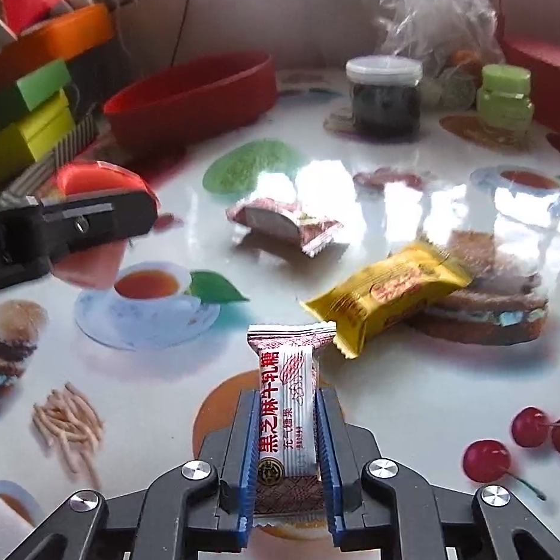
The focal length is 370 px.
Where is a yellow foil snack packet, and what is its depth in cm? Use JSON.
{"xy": [392, 288], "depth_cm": 15.9}
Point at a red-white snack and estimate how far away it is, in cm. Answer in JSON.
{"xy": [289, 223], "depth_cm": 20.7}
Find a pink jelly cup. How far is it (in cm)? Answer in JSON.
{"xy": [93, 269], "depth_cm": 12.1}
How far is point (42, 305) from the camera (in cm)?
22.9
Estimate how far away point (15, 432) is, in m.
0.164
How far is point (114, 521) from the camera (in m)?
0.064
